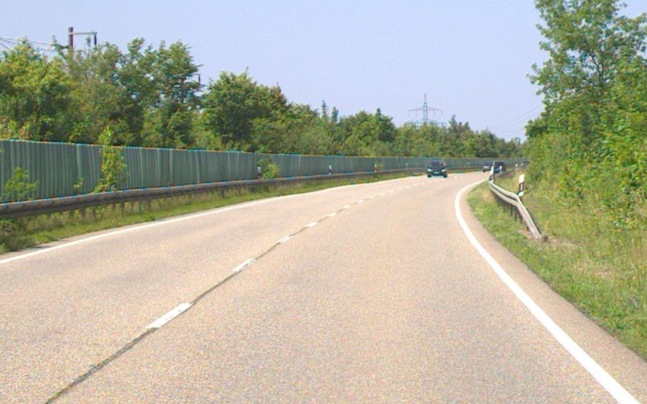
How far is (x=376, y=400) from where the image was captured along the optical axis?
16.1 meters

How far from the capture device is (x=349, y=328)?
2294cm

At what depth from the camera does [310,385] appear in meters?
17.1

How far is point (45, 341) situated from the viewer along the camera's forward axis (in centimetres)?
2054

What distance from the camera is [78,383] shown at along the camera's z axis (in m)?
16.7

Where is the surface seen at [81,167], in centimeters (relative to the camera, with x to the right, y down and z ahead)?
(-540, -78, 5585)

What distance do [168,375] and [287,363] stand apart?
1342 millimetres

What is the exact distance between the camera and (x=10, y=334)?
21.4 meters

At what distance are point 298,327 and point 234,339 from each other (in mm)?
2027

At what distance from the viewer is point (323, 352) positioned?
788 inches

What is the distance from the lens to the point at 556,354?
780 inches

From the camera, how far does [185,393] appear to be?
16248 mm

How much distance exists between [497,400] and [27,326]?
24.3 ft

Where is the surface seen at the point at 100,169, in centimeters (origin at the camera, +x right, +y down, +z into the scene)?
(-530, -78, 5937)

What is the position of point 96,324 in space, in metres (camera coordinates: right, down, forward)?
(-2.07, 1.11, 22.70)
